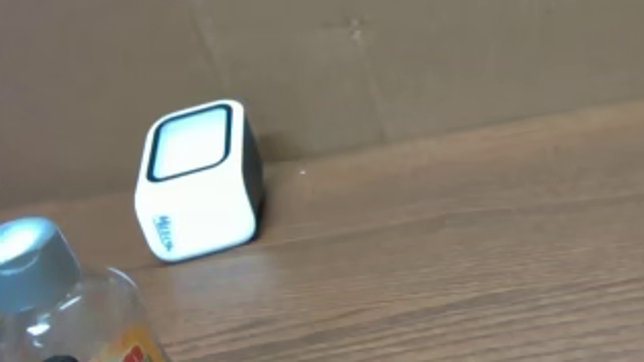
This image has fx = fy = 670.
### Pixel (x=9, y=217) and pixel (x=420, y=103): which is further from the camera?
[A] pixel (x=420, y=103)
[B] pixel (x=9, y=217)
B

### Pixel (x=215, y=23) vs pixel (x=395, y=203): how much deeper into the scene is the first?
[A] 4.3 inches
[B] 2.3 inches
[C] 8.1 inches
A

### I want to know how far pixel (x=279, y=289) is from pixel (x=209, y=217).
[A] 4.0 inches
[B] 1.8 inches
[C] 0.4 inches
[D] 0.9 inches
A

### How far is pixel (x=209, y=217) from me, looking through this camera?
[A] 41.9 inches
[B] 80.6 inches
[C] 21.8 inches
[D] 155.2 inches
C

